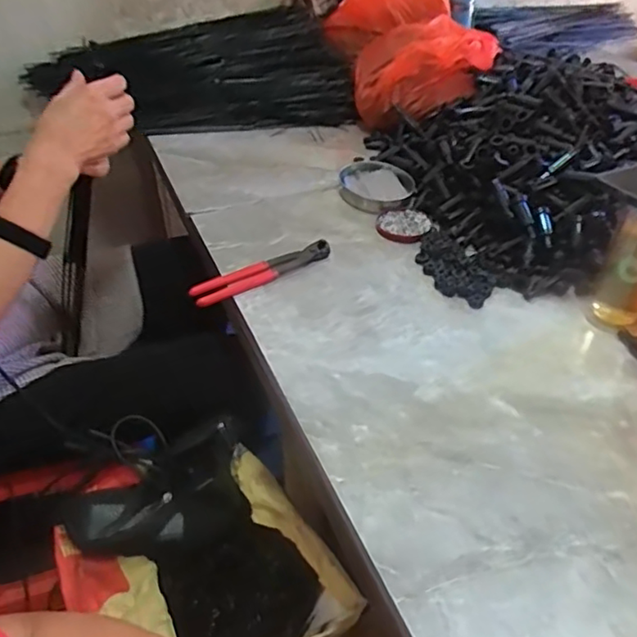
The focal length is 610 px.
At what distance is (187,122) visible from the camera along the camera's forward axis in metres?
1.20

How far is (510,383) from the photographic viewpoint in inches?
26.20

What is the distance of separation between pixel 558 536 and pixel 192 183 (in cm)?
78.1

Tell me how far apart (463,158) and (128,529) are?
718 mm

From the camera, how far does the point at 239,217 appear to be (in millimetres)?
929

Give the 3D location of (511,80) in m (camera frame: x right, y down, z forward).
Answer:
(0.335, -0.414, 1.057)

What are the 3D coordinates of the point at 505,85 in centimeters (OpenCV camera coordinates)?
(32.6, -40.6, 105.9)

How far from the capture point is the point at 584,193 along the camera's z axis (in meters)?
0.84

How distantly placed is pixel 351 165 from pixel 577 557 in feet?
2.35

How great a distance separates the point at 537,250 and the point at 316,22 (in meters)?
0.81

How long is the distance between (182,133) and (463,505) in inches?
36.36

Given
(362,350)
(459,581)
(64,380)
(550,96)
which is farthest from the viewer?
(550,96)

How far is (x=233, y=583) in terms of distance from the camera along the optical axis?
0.76 meters

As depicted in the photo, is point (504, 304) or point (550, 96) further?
point (550, 96)

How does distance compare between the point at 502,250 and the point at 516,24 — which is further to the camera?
the point at 516,24

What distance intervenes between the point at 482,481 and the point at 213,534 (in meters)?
0.39

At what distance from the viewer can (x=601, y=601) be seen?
47.6 cm

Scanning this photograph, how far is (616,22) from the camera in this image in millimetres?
1660

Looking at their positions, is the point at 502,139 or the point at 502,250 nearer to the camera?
the point at 502,250

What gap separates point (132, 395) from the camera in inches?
34.90

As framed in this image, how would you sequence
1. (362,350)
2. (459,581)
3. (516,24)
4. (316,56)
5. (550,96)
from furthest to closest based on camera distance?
(516,24), (316,56), (550,96), (362,350), (459,581)

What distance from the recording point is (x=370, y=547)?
515 mm

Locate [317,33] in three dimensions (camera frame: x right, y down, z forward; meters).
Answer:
(-0.003, -0.611, 1.302)
